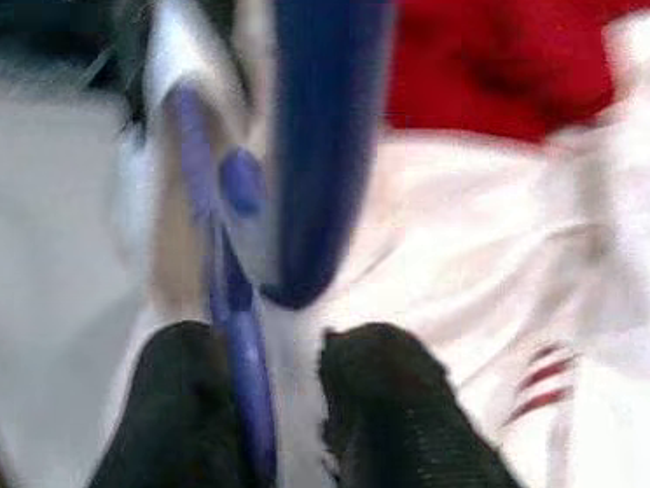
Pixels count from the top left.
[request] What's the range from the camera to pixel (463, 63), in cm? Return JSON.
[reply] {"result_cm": 36.3}
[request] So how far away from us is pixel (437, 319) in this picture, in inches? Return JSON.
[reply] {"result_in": 12.7}
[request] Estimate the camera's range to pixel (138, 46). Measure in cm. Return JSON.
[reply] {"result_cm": 15.0}
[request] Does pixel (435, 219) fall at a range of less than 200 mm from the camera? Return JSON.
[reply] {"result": false}
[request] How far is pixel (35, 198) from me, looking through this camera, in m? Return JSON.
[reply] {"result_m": 0.336}
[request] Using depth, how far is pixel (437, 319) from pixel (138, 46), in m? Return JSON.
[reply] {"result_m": 0.209}
